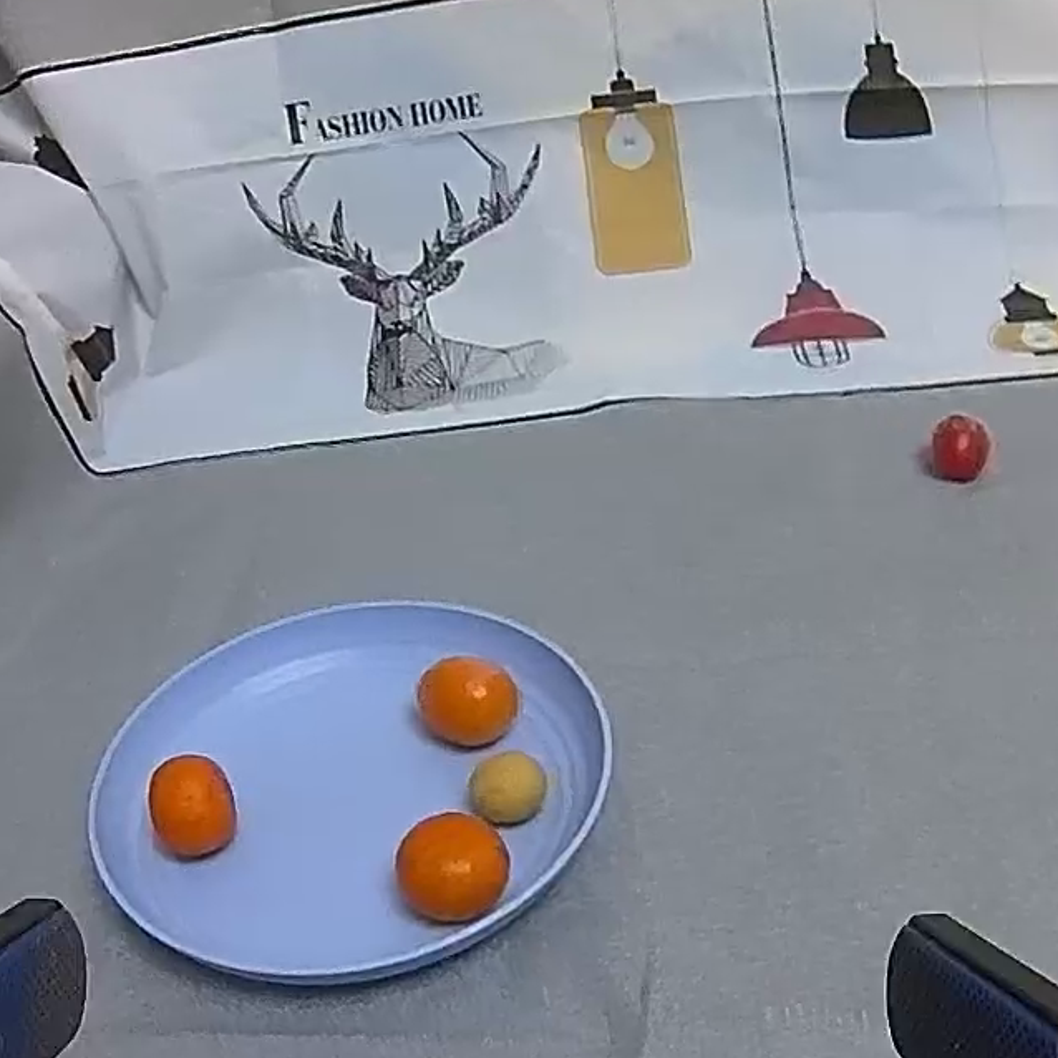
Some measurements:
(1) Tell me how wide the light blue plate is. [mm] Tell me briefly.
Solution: The light blue plate: about 194 mm.
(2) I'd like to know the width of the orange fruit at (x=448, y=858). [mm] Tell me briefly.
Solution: I'd estimate 37 mm.
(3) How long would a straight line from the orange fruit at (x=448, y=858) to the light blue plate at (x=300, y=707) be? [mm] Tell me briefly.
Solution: I get 129 mm.
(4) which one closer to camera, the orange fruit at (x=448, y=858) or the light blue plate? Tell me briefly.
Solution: The orange fruit is nearer the lens.
